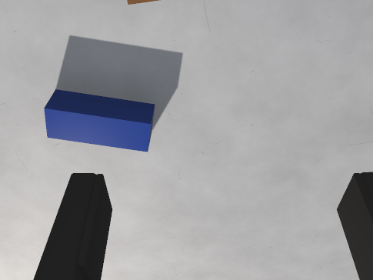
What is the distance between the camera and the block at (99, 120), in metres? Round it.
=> 0.34 m
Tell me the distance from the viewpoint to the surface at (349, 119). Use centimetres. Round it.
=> 37 cm
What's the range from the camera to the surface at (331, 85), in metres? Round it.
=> 0.35 m
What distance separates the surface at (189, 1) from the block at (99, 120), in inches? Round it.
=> 5 in
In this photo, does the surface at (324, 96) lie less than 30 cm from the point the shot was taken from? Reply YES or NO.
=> NO
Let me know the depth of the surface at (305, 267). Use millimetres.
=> 527 mm
